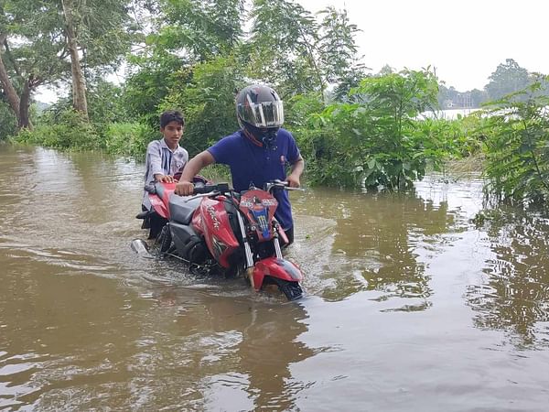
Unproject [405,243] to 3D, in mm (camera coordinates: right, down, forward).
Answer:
(1472, 415, 6203)

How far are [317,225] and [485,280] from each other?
284 centimetres

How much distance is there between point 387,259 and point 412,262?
26cm

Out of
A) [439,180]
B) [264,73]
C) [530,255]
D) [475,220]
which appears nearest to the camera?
[530,255]

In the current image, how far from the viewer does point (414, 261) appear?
5444 millimetres

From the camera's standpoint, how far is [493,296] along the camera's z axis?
4.35 m

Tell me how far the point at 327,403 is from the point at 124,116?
1109 inches

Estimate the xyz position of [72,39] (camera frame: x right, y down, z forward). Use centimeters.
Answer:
(-908, -748, 2541)

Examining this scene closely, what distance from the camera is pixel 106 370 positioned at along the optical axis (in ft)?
10.5

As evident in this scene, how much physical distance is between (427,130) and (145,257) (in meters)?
5.66

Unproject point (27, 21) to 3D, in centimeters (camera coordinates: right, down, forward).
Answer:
(-1244, -931, 2855)

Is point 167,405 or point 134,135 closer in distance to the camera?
point 167,405

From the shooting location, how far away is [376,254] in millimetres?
5763

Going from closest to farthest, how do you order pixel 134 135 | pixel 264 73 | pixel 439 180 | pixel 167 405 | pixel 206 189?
pixel 167 405, pixel 206 189, pixel 439 180, pixel 264 73, pixel 134 135

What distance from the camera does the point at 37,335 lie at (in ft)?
12.3

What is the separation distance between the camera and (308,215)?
7961 mm

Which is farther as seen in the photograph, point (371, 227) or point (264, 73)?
point (264, 73)

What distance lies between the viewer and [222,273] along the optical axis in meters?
5.22

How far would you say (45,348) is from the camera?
3.54 metres

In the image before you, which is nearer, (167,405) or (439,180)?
(167,405)

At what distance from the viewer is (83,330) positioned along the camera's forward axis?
3.83 m

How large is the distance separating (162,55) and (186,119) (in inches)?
107

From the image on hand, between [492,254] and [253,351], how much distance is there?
3.18m
